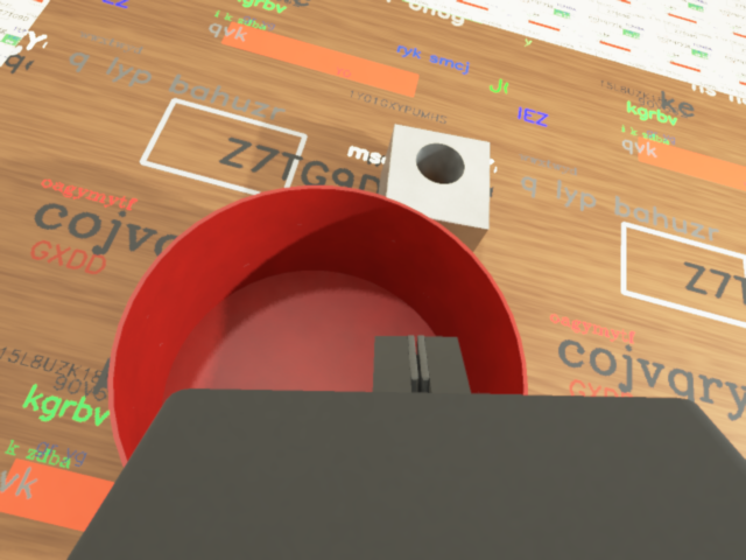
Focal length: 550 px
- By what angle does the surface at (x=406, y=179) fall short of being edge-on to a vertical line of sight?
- 90°
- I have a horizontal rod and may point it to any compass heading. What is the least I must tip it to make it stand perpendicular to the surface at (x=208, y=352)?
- 90°
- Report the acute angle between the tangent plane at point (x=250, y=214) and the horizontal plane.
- 90°
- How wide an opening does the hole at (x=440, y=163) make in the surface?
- 1.2 in
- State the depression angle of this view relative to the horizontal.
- 63°
